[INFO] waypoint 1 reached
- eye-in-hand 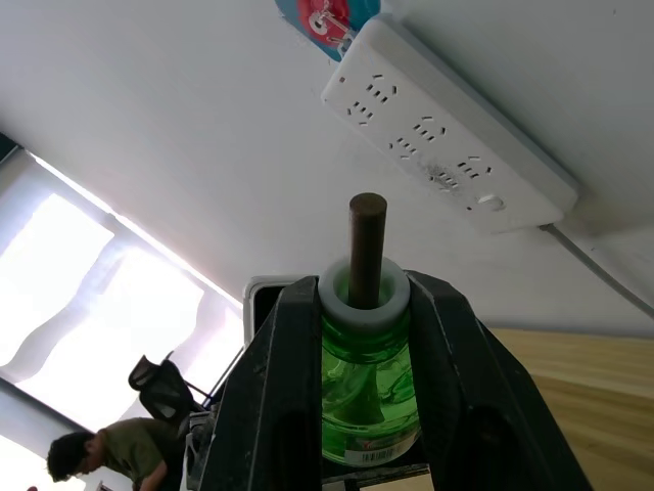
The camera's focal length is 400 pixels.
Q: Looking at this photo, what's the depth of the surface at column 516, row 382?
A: Roughly 6.5 centimetres
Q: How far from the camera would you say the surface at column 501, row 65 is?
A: Roughly 24.0 centimetres
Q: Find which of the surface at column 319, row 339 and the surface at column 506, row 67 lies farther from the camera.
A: The surface at column 506, row 67
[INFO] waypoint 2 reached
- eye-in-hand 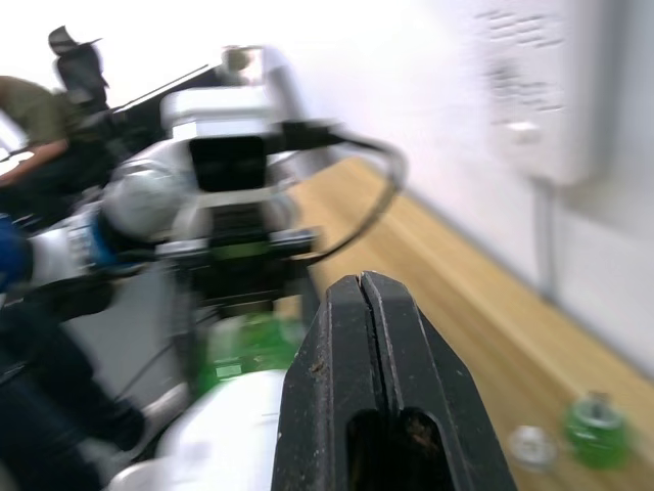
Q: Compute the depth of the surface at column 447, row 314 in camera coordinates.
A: Roughly 44.2 centimetres
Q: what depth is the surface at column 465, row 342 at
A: Roughly 40.9 centimetres
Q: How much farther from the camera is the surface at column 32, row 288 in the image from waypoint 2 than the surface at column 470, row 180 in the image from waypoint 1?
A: 5.5 centimetres
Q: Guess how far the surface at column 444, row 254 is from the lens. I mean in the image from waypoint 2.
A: Roughly 50.8 centimetres
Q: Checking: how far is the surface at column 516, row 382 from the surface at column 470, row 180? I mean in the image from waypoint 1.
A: Roughly 24.4 centimetres
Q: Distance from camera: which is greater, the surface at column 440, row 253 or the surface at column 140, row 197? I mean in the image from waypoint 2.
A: The surface at column 440, row 253
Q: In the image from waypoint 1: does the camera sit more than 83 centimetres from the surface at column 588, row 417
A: No
